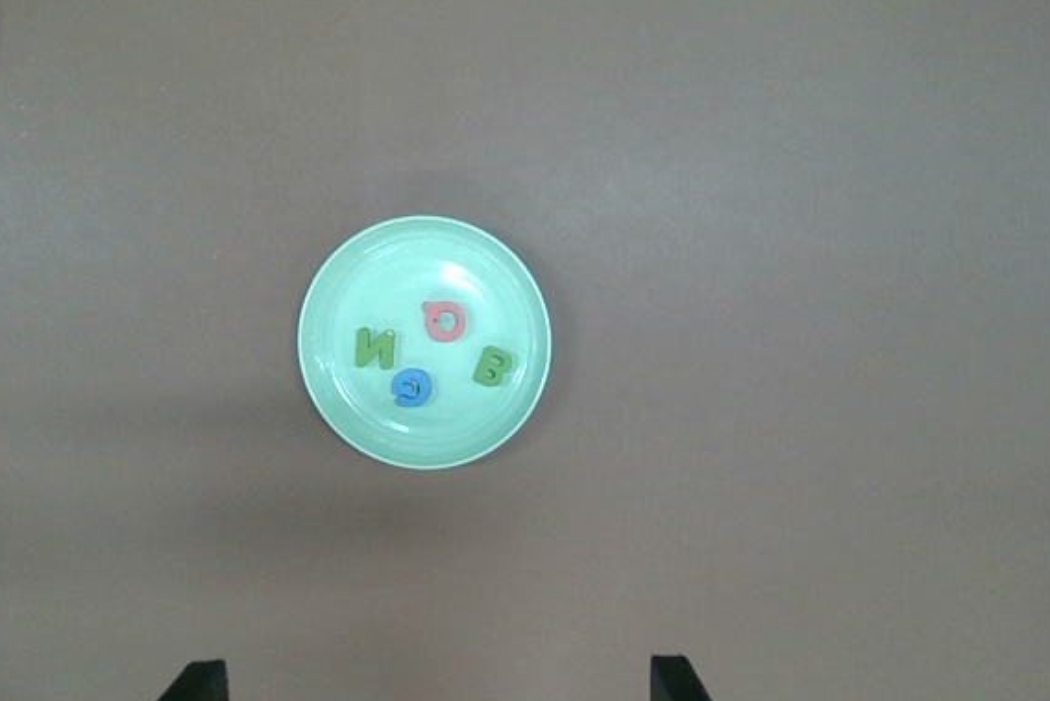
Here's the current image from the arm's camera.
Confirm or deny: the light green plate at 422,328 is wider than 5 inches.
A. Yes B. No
A
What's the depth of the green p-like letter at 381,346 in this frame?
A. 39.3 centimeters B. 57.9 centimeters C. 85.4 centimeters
B
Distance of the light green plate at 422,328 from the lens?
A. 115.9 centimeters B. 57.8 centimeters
B
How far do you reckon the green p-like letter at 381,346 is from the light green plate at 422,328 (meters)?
0.036 meters
